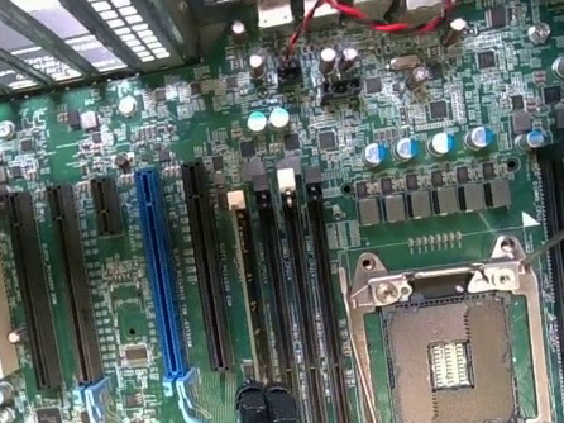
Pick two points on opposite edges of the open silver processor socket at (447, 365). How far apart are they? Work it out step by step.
Real size ≈ 7.6 cm
Edges: (361, 376), (546, 354)
Apparent size = √((546 - 361)² + (376 - 354)²) = 186 px
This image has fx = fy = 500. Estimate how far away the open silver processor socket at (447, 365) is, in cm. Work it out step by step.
Depth = focal length × real size / apparent size = 500 × 7.6 / 186 = 20.4 cm
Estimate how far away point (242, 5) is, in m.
0.202
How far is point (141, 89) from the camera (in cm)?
21.9
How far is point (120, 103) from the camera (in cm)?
21.9
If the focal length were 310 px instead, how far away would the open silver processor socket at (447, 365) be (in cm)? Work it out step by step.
Depth = focal length × real size / apparent size = 310 × 7.6 / 186 = 12.7 cm
